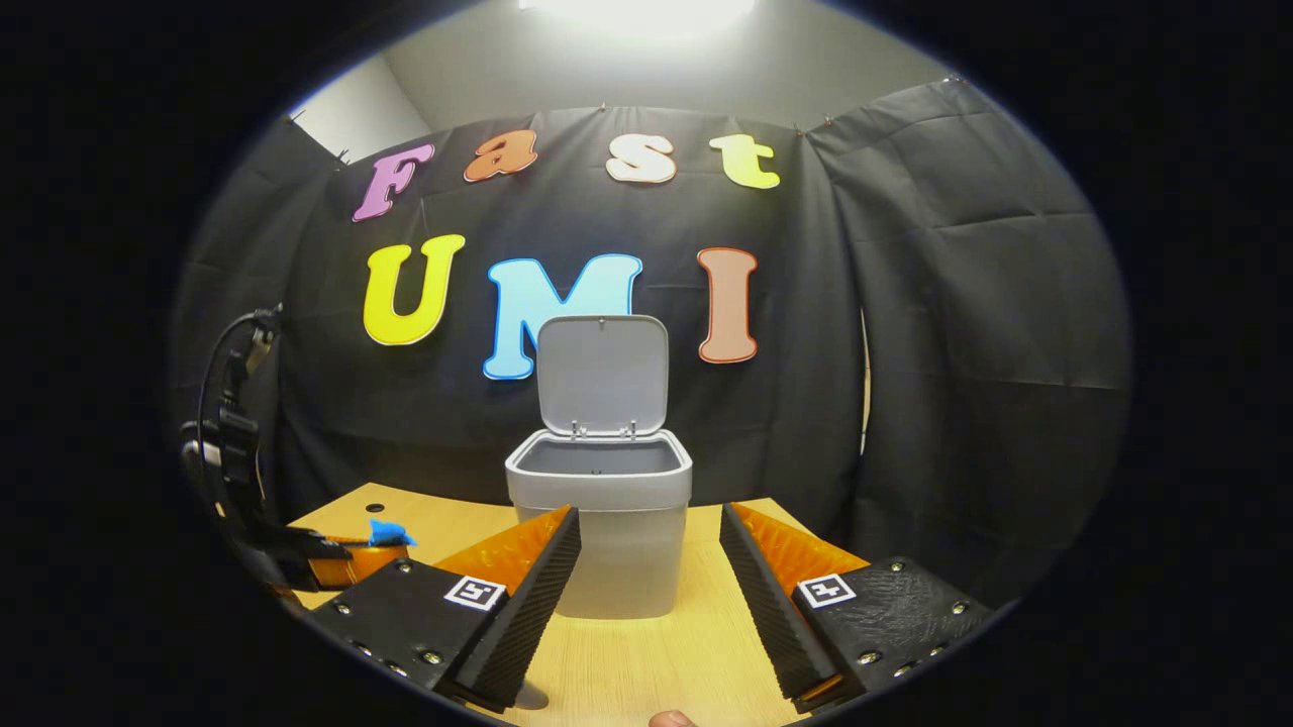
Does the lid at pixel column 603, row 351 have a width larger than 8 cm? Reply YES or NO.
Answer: YES
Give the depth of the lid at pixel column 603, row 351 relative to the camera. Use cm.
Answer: 45.5 cm
